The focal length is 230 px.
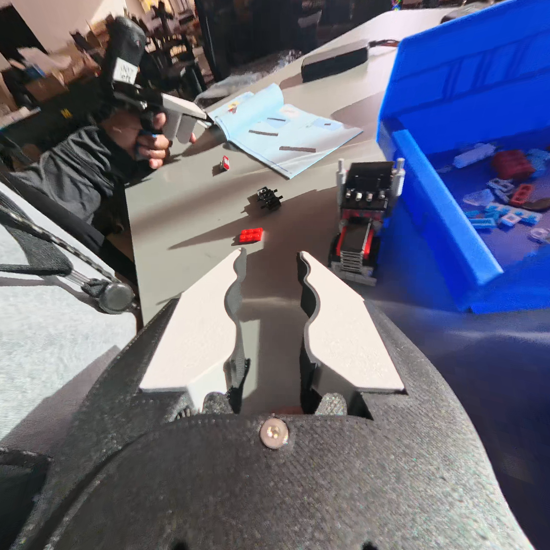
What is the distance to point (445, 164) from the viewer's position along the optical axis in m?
0.23

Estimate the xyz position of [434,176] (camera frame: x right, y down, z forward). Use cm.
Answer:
(11.2, -6.9, 16.3)

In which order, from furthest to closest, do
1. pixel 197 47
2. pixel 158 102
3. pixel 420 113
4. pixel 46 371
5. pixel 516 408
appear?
pixel 197 47
pixel 158 102
pixel 420 113
pixel 46 371
pixel 516 408

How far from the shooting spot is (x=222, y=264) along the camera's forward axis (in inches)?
4.60

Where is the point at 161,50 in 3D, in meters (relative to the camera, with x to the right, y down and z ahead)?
(-1.378, -2.727, 2.807)

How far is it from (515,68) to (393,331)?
0.907ft

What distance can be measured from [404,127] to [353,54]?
0.37 meters

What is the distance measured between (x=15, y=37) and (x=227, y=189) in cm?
431.2

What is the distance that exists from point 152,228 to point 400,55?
1.074 ft

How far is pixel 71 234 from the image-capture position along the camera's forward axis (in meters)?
0.29

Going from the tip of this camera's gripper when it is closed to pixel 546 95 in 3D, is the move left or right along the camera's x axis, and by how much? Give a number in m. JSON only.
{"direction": "right", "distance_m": 0.244}

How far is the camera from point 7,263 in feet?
0.53

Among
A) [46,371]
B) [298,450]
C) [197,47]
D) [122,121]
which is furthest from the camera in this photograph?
[197,47]

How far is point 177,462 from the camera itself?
46mm

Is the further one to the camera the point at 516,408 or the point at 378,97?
the point at 378,97

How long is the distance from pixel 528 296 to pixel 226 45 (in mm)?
1616

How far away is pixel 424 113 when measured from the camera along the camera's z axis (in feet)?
0.73

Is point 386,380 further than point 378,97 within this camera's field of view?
No

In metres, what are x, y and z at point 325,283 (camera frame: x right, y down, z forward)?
(0.023, 0.004, 0.105)

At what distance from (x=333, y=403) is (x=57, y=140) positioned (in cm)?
240.3

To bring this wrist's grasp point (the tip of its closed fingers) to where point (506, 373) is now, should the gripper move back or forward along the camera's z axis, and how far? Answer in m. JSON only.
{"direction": "back", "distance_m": 0.021}

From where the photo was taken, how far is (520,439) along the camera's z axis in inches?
4.57

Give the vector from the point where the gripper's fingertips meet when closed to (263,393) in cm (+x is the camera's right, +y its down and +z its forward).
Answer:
(-0.6, 9.8, 0.9)

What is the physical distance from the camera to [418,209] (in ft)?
0.54

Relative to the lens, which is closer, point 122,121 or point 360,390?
point 360,390

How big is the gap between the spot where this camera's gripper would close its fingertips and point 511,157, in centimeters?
23.3

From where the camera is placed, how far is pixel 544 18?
17.4 centimetres
